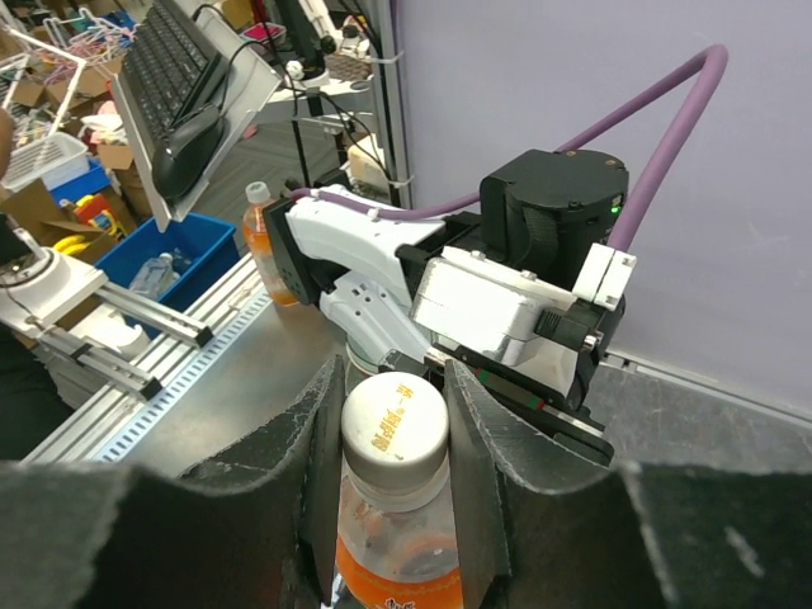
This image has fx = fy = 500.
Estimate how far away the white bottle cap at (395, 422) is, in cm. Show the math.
Actual size: about 3.7 cm
Edges: (395, 372), (395, 505)
Size in the image = 505 - 372 = 133 px
Distance = focal length * actual size / size in the image = 500 * 3.7 / 133 = 13.9 cm
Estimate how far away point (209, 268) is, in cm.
151.6
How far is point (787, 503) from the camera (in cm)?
3.2
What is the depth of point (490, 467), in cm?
7.8
